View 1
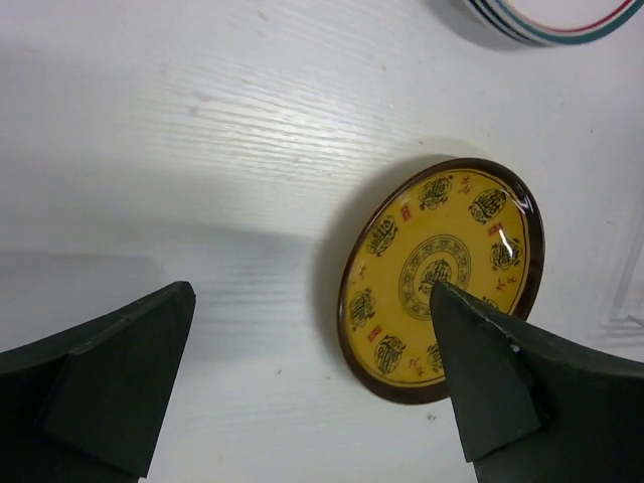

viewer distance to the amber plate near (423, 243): 21.9 centimetres.
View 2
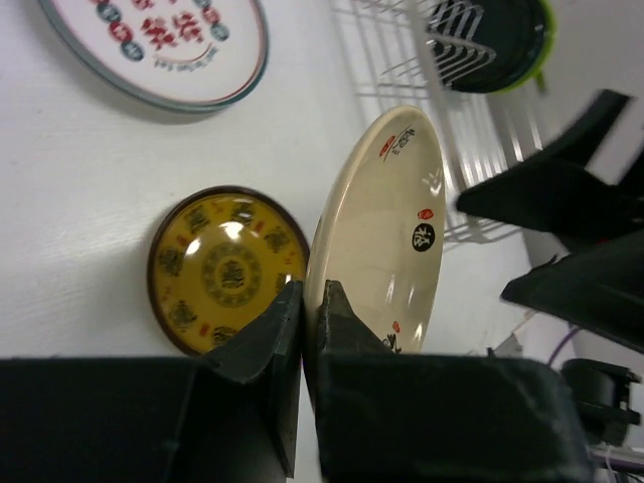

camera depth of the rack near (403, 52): 53.7 centimetres.
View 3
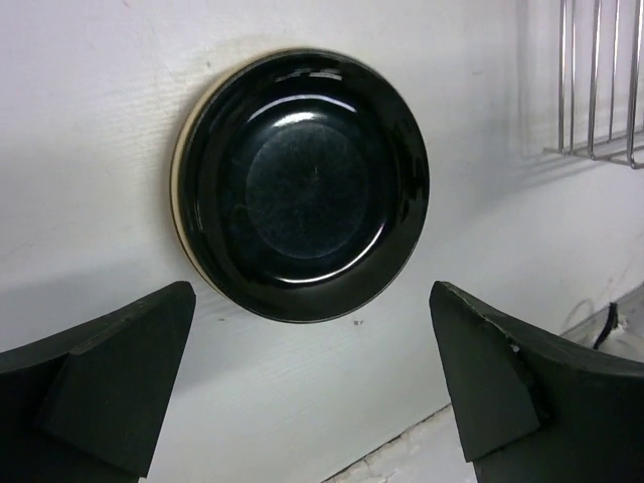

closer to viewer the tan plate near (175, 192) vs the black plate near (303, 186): The tan plate.
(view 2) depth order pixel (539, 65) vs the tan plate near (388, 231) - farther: Pixel (539, 65).
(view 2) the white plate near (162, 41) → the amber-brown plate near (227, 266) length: 18.0 centimetres.
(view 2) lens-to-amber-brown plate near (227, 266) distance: 31.8 centimetres.
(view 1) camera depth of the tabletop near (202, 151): 16.3 centimetres.
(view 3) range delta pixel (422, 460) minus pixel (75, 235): 14.9 centimetres.
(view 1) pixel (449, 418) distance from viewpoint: 27.8 centimetres.
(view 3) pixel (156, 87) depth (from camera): 19.0 centimetres.
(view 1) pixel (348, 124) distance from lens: 18.8 centimetres.
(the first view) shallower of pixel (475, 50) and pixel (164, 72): Pixel (164, 72).
